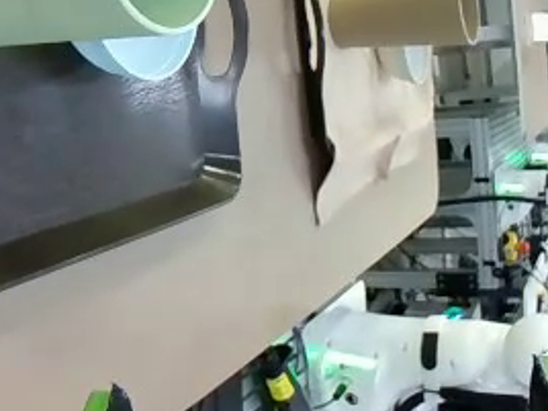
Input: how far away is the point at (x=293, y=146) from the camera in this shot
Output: about 75.8 cm
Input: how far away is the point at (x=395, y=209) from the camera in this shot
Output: about 103.4 cm
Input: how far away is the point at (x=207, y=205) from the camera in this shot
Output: about 56.2 cm
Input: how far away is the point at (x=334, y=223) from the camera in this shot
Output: about 85.1 cm
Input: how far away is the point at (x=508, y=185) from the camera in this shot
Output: about 255.3 cm
